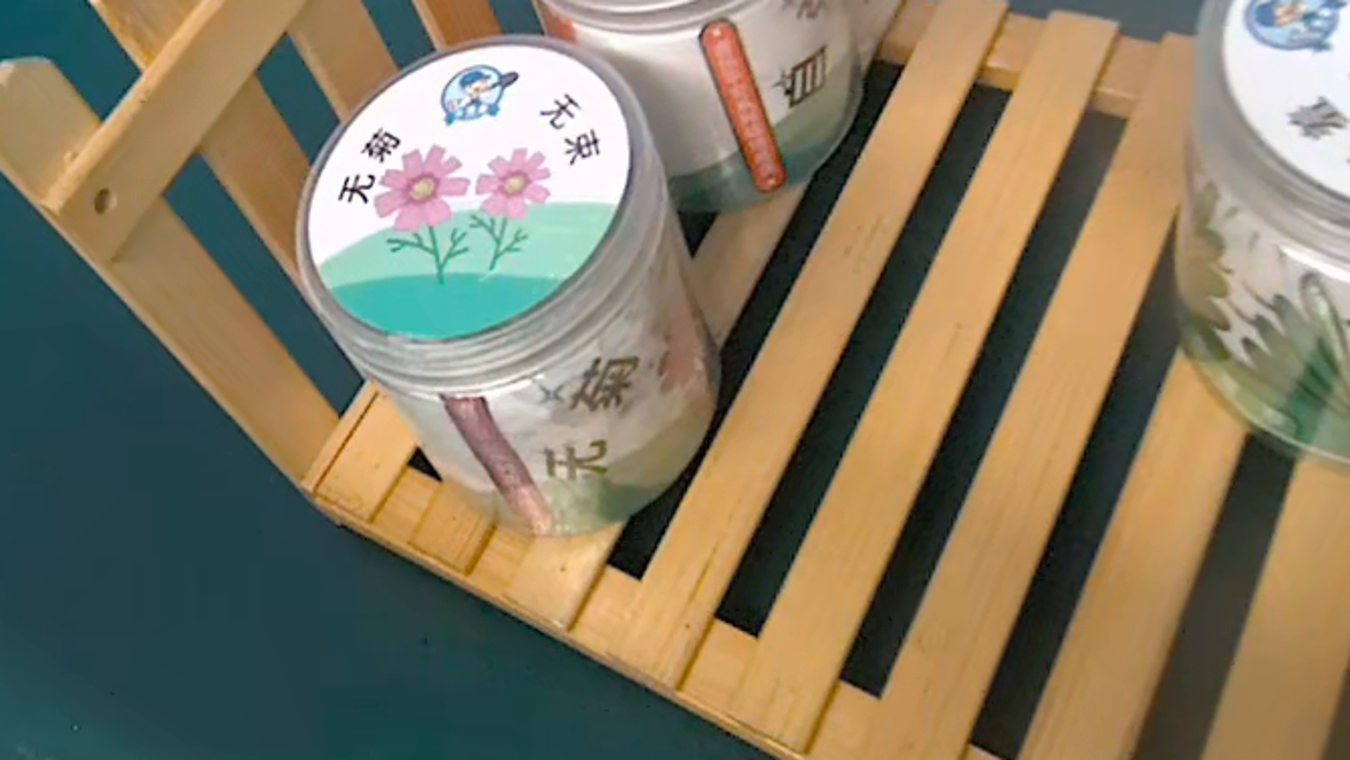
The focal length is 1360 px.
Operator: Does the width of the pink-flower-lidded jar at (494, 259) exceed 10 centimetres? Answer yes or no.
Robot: No
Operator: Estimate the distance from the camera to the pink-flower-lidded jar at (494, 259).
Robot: Estimated at 29.4 centimetres.
